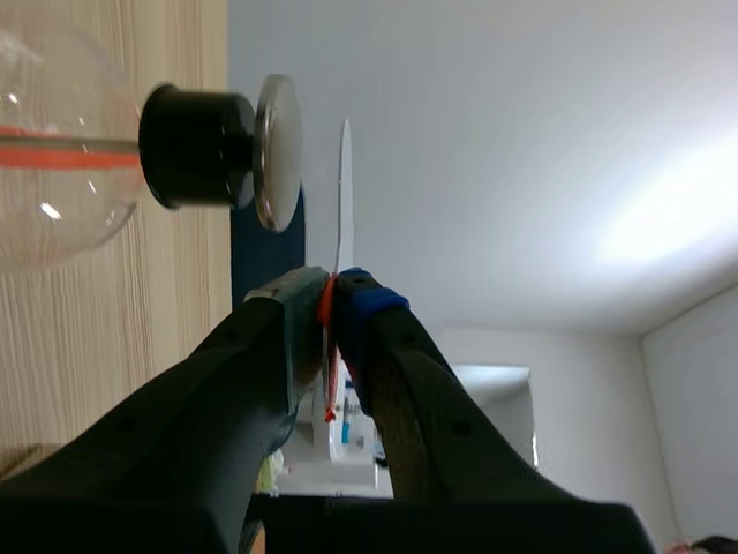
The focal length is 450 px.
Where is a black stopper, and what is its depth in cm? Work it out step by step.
Pixel: (196, 135)
Endpoints: (194, 203), (197, 91)
Size in the image = √((197 - 194)² + (203 - 91)²) = 112 px
True size ≈ 3.4 cm
Distance from the camera = focal length · true size / size in the image = 450 · 3.4 / 112 = 13.7 cm
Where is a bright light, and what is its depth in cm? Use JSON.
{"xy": [690, 201], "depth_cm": 146.0}
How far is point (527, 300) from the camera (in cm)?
224.1
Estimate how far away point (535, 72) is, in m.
1.074
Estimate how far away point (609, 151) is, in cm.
129.4
